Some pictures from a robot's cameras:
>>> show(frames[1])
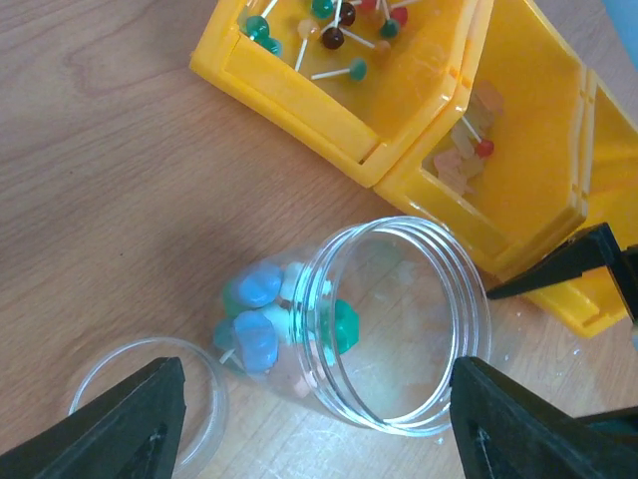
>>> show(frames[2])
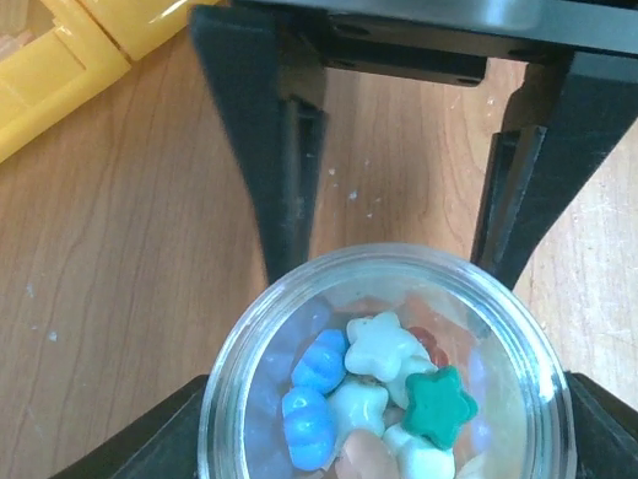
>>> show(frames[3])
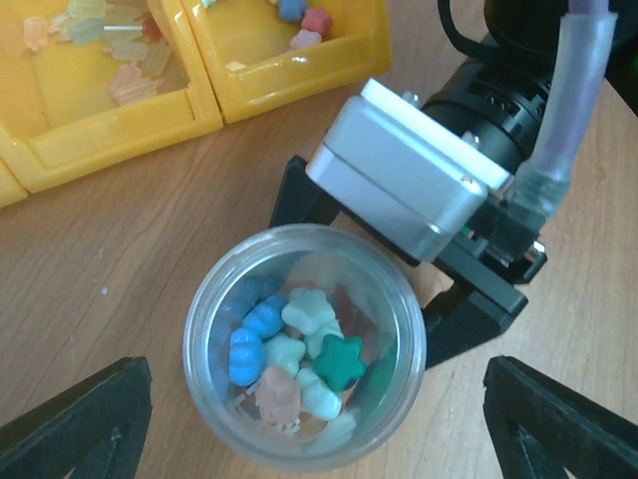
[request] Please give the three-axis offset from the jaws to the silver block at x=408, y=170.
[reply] Right 0.022 m, up 0.047 m and forward 0.020 m
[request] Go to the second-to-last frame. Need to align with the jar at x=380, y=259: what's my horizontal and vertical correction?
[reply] Left 0.002 m and up 0.023 m
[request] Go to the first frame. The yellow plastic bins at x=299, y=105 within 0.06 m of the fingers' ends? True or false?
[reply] False
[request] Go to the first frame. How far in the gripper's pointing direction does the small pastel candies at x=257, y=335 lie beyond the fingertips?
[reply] Roughly 0.050 m
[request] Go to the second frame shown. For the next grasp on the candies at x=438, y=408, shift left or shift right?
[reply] Right
